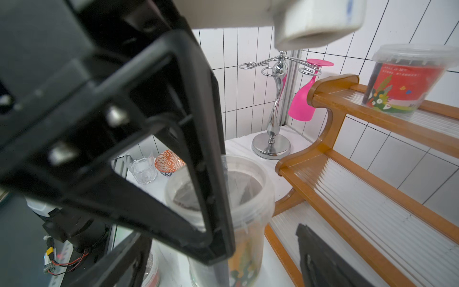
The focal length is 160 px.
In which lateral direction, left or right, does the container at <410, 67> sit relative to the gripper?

Right

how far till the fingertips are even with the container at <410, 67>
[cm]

12.5 centimeters

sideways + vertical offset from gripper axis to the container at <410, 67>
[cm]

19.7 centimeters right and 7.9 centimeters up

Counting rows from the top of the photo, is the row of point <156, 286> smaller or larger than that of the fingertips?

Larger

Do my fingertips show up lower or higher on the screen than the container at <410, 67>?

Lower

